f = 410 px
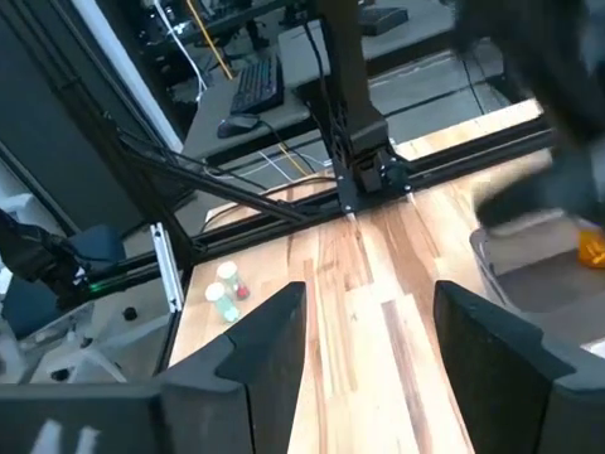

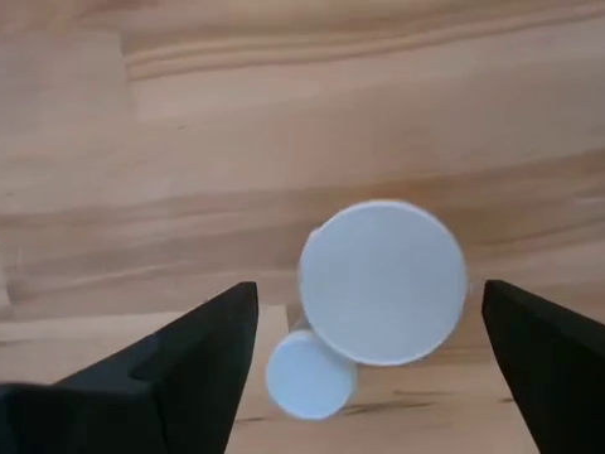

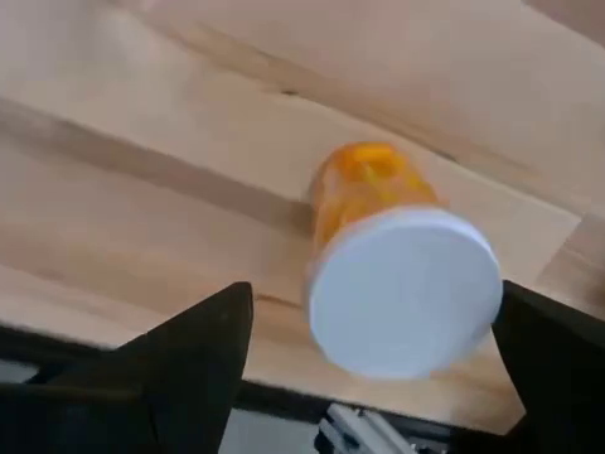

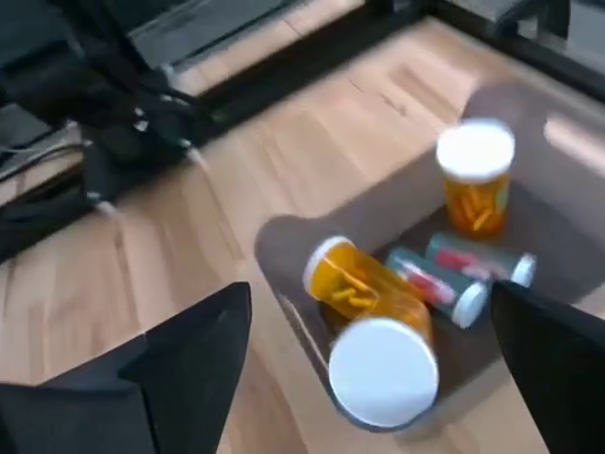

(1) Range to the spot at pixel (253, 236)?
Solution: 359 mm
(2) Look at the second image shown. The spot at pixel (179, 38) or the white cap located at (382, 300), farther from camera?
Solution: the spot at pixel (179, 38)
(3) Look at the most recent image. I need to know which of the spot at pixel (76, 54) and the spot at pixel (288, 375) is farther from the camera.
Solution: the spot at pixel (76, 54)
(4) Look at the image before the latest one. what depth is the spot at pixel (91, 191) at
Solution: 148 mm
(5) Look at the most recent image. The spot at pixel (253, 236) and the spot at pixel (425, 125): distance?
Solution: 184 mm
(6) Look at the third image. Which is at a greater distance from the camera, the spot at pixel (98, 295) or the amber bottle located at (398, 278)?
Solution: the spot at pixel (98, 295)
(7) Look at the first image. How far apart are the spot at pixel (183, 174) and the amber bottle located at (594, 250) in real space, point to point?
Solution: 591 mm
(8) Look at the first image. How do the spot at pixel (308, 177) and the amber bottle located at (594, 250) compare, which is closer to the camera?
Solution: the amber bottle located at (594, 250)
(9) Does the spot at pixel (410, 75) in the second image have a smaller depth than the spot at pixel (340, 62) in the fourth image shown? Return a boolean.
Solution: true
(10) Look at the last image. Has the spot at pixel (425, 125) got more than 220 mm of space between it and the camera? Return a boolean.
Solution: true
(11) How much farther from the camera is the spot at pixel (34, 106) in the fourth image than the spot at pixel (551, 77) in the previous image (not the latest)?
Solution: 236 mm
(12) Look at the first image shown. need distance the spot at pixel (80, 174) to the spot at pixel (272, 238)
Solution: 2425 mm
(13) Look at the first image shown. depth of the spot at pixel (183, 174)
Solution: 680 mm
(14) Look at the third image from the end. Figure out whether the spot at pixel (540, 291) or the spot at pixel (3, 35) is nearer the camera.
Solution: the spot at pixel (540, 291)
